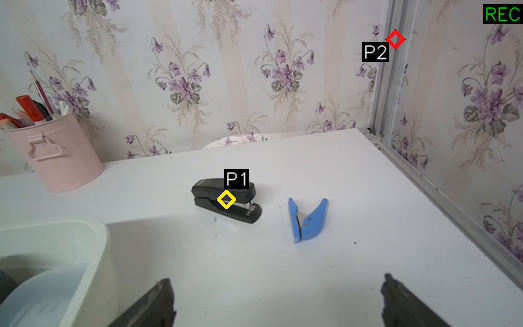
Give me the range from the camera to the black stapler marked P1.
Around 29 cm.
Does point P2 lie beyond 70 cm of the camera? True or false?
False.
